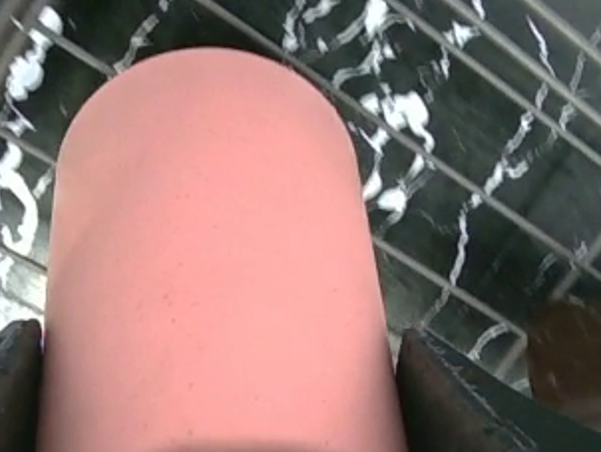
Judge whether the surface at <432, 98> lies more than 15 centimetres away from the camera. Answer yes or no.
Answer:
yes
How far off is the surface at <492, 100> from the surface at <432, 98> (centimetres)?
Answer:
Roughly 2.2 centimetres.
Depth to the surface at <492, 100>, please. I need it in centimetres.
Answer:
Maybe 27.2 centimetres.
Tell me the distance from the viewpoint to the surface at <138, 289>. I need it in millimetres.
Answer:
121 millimetres, roughly.
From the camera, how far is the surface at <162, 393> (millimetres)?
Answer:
Its depth is about 110 millimetres.
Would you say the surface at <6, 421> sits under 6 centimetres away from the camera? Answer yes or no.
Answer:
no
